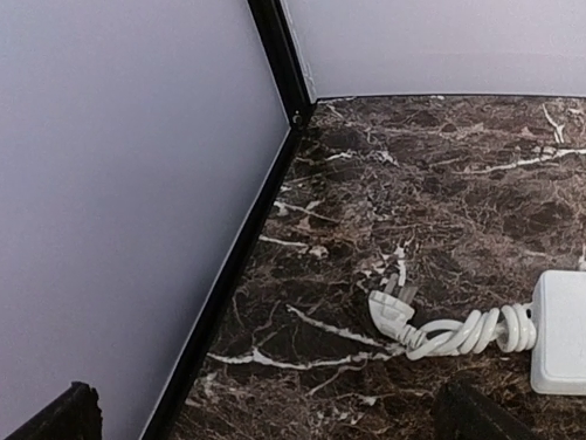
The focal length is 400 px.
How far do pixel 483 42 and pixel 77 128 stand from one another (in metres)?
0.436

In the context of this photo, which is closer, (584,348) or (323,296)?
(584,348)

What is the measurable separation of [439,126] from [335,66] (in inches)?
6.79

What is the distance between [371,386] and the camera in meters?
0.248

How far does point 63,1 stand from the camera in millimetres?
209

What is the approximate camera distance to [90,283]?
250 mm

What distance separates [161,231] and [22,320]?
143mm

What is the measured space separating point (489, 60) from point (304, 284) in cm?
35.0

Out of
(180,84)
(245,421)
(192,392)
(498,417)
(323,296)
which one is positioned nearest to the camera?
(498,417)

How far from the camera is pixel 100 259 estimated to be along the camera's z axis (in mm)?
258

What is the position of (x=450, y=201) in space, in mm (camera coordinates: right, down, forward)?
(139, -15, 336)

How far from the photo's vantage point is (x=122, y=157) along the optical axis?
0.276 meters

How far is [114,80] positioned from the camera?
262 mm

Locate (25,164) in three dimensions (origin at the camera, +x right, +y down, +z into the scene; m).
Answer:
(-0.158, -0.031, 0.199)

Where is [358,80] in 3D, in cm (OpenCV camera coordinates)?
(8.9, -18.4, 50.6)

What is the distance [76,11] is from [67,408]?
255 millimetres

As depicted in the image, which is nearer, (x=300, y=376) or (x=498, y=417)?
(x=498, y=417)

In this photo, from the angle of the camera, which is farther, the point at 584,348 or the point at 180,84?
the point at 180,84

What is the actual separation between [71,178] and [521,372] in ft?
1.052

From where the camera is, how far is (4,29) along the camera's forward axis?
0.564ft

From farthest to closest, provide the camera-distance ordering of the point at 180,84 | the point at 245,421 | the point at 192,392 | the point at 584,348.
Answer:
1. the point at 180,84
2. the point at 192,392
3. the point at 245,421
4. the point at 584,348

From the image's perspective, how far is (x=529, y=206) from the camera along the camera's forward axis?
30.7cm

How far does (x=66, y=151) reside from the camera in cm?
22.8
